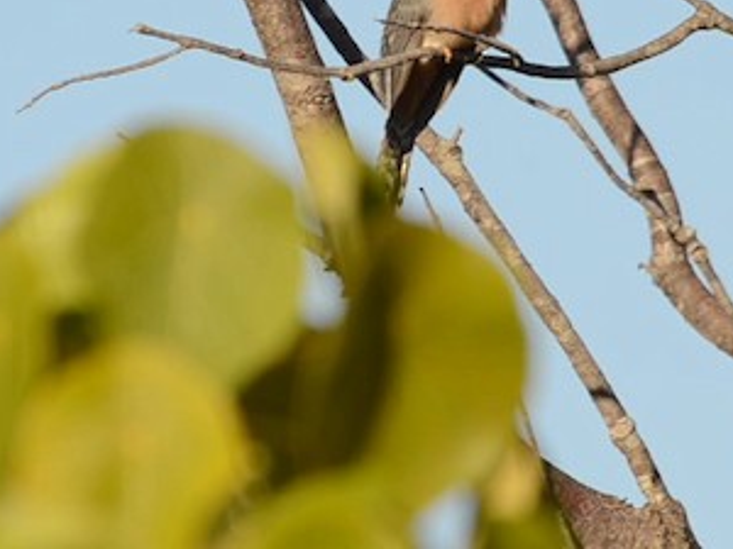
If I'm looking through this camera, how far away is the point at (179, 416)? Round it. 1.2 metres.
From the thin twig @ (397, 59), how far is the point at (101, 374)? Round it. 1.4 metres.
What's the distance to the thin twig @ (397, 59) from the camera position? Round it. 2.7 metres.
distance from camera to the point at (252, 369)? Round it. 1.3 metres.
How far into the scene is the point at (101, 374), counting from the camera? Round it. 1.2 metres.
